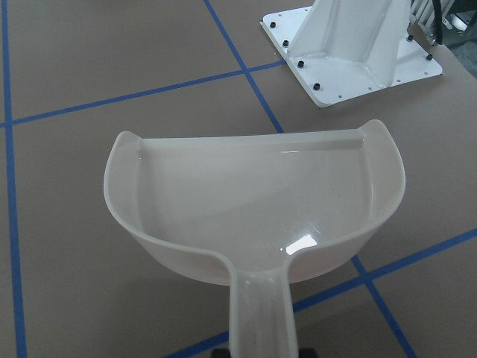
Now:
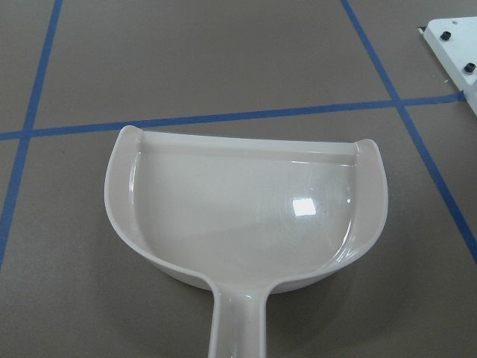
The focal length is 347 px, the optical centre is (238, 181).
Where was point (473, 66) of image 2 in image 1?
[287, 41]
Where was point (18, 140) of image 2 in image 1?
[4, 129]
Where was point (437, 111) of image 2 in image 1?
[268, 72]
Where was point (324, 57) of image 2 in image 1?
[199, 49]
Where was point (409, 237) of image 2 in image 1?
hidden
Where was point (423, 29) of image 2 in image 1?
[262, 21]
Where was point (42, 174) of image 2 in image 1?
[27, 145]
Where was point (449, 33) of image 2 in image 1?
[274, 23]
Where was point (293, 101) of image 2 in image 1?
[181, 78]
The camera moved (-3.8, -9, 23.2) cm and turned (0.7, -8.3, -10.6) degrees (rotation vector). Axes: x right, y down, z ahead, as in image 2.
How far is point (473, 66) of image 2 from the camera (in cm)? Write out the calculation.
Same point in image 1: (287, 41)
Lens distortion: small
Without the rotation = (287, 41) rotated by (-0.7, 8.3, 10.6) degrees = (365, 57)
Shift in x = 365 - 473 = -108 px
Pixels from centre = 365 - 238 = 127 px
Depth = (focal length × move right - pixels from centre × move ahead) / shift = (347 × (-3.8) - 127 × 23.2) / (-108) = (-1318.6 - 2946.4) / (-108) = -4265 / (-108) = 39.5 cm
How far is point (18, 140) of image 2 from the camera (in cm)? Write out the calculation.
Same point in image 1: (4, 129)
Lens distortion: small
Without the rotation = (4, 129) rotated by (-0.7, 8.3, 10.6) degrees = (83, 103)
Shift in x = 83 - 18 = 65 px
Pixels from centre = 83 - 238 = -155 px
Depth = (focal length × move right - pixels from centre × move ahead) / shift = (347 × (-3.8) - (-155) × 23.2) / 65 = (-1318.6 - (-3596)) / 65 = 2277.4 / 65 = 35.0 cm
